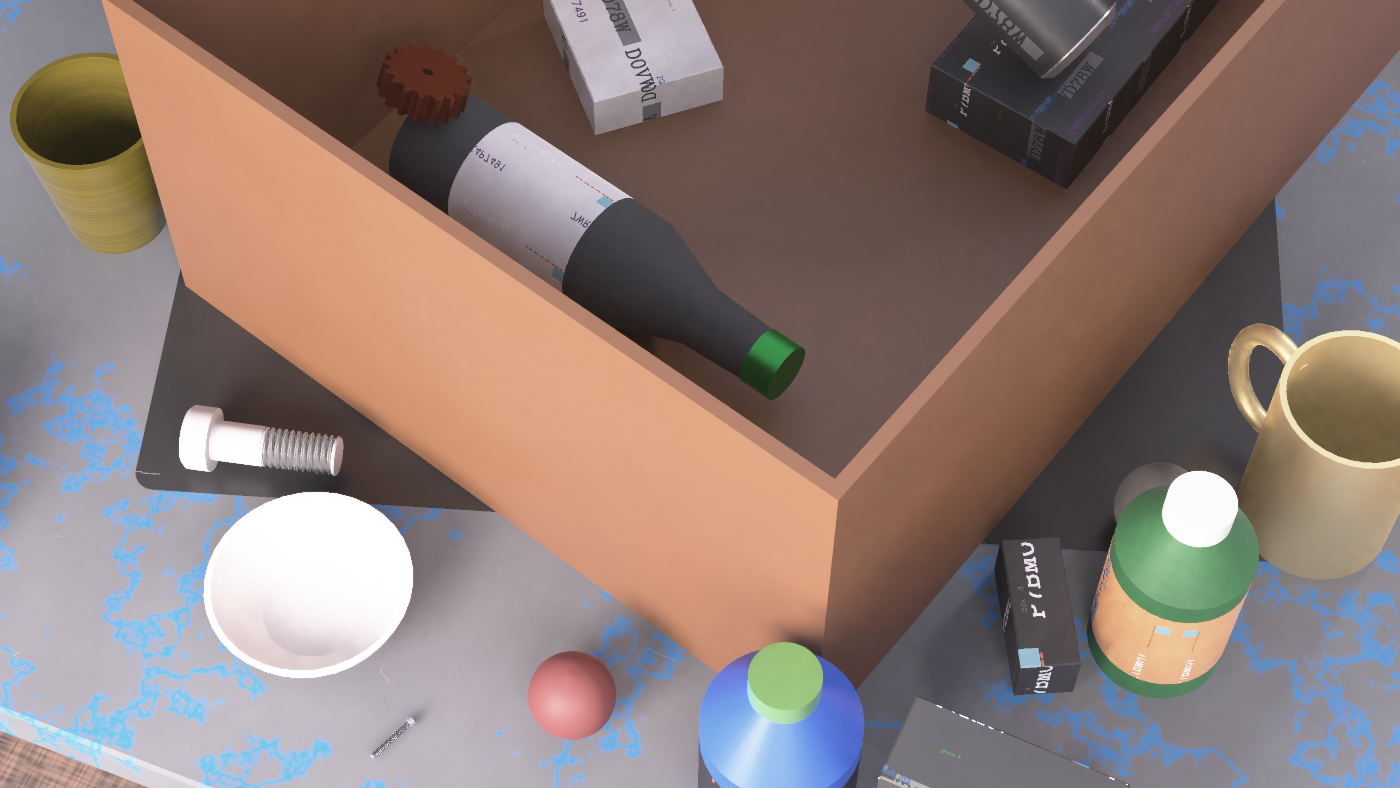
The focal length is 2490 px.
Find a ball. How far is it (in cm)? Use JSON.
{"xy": [572, 695], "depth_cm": 110.3}
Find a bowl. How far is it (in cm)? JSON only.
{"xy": [308, 584], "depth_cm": 117.0}
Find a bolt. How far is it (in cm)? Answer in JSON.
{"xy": [253, 445], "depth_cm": 118.6}
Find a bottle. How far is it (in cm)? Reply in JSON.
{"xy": [780, 723], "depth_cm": 99.7}
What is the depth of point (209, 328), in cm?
125.1
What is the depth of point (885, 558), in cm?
105.5
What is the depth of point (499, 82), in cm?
133.3
